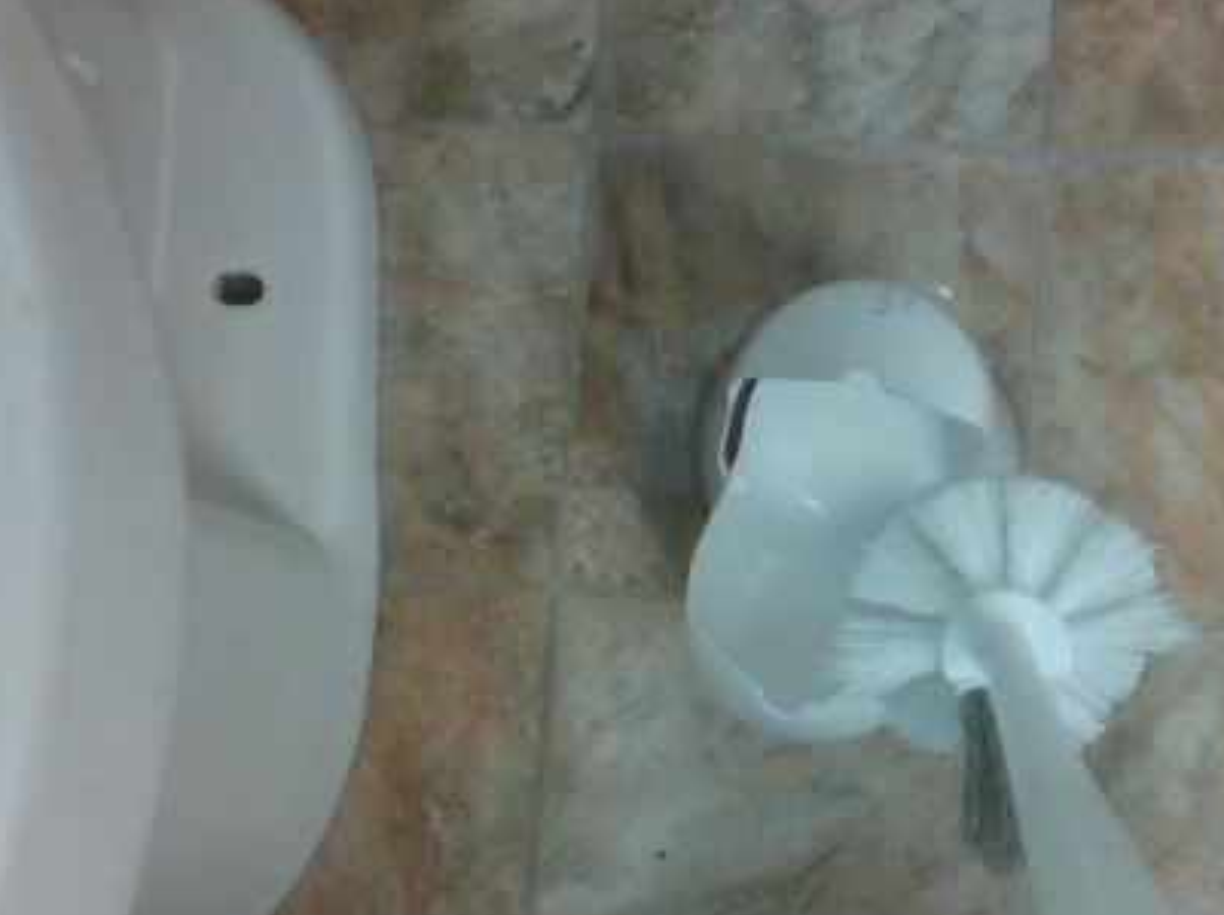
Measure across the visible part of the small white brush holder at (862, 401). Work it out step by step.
True size ≈ 15.0 cm
Edge pixels: (721, 699), (933, 304)
Size in the image = sqrt((933 - 721)^2 + (699 - 304)^2) = 448 px
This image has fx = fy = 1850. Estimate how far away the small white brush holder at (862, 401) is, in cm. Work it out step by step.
Distance = focal length * true size / size in the image = 1850 * 15.0 / 448 = 61.9 cm
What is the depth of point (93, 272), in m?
0.453
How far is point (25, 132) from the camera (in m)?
0.445
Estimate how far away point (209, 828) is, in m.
0.690
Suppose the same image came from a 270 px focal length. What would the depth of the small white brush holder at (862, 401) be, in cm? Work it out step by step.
Distance = focal length * true size / size in the image = 270 * 15.0 / 448 = 9.0 cm
